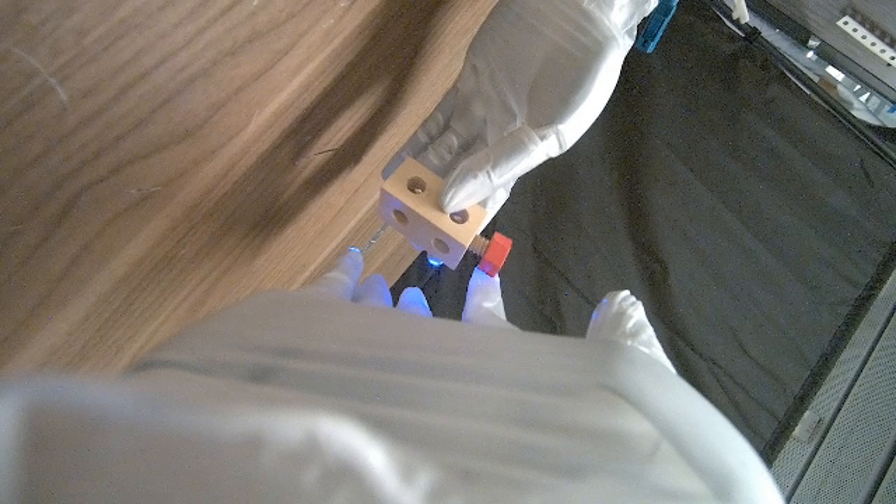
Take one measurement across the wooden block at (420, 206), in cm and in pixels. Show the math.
True size ≈ 6.0 cm
Endpoints: (386, 182), (469, 241)
Size in the image = sqrt((469 - 386)^2 + (241 - 182)^2) = 102 px
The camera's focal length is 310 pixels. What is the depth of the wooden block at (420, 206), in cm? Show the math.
Distance from the camera = focal length * true size / size in the image = 310 * 6.0 / 102 = 18.2 cm
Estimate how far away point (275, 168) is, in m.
0.219
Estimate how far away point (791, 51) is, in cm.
153.8
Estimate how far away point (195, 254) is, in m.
0.210
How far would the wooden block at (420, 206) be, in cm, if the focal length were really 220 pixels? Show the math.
Distance from the camera = focal length * true size / size in the image = 220 * 6.0 / 102 = 12.9 cm
